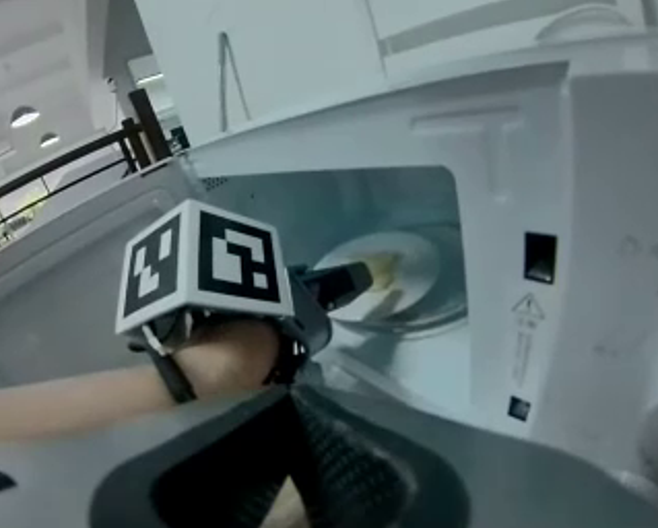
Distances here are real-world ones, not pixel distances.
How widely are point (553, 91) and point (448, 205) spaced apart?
35.2cm

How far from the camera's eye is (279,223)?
1.228 ft

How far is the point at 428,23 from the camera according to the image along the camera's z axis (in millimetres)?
325

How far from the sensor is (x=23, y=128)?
424.4 cm

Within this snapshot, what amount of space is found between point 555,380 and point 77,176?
2912mm

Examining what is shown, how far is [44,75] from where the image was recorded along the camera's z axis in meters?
3.652

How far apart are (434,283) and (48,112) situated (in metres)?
7.526

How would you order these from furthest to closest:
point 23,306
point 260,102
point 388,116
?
point 260,102, point 23,306, point 388,116

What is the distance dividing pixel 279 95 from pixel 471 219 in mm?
703

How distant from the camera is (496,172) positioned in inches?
3.76

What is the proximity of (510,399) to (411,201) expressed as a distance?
33.4 cm

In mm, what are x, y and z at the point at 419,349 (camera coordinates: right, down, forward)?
(79, 75, 267)

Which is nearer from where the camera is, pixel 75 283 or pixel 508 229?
pixel 508 229

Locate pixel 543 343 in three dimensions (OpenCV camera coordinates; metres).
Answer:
(0.088, 0.034, 0.116)

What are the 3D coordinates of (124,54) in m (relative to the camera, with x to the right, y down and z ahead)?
(-2.575, -2.640, 2.933)

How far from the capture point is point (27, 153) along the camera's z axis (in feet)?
15.432

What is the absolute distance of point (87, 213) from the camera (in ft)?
0.769

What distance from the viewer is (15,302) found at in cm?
20.5

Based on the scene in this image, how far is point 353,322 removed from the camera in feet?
1.046

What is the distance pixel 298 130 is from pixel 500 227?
0.346 ft

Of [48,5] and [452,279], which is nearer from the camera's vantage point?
[452,279]

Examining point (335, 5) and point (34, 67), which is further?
point (34, 67)

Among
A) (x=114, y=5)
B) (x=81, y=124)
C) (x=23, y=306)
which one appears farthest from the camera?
(x=81, y=124)
